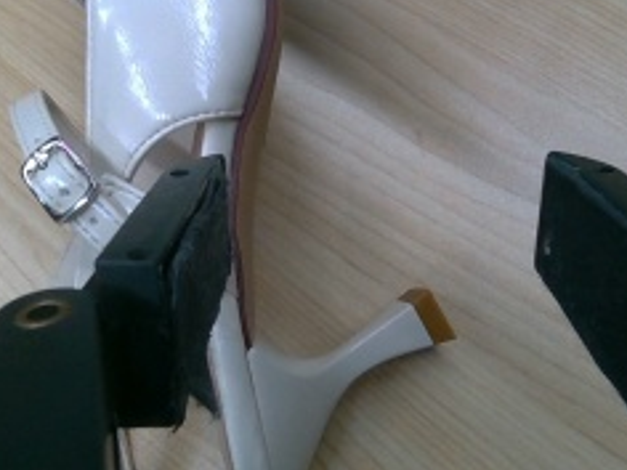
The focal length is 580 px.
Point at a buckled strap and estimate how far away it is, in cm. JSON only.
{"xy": [86, 197], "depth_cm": 12.0}
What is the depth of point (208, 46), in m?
0.134
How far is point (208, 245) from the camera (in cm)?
8.3
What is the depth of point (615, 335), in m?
0.079
